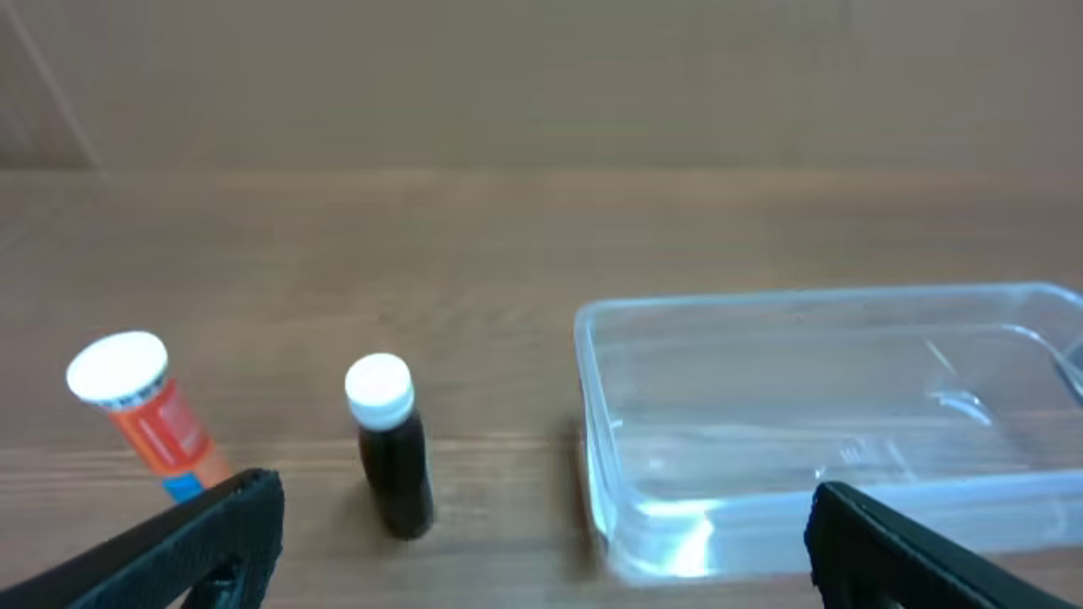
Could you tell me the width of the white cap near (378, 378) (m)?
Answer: 0.029 m
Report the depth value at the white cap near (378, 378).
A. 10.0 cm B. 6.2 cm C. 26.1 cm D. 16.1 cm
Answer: C.
